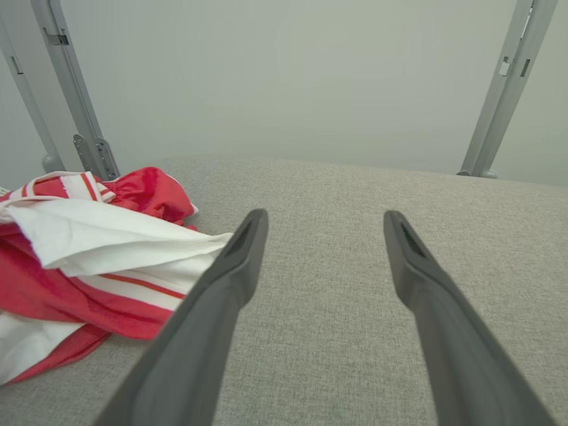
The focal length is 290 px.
Query: Is the point at (43,197) in excess of 8 cm from the lens?
[A] Yes
[B] No
Result: A
Query: please estimate depth for the point at (349,194)
[A] 34.3 cm
[B] 24.4 cm
Result: A
Query: Report the depth value at the point at (16,377).
[A] 18.9 cm
[B] 8.7 cm
[C] 40.7 cm
Result: A
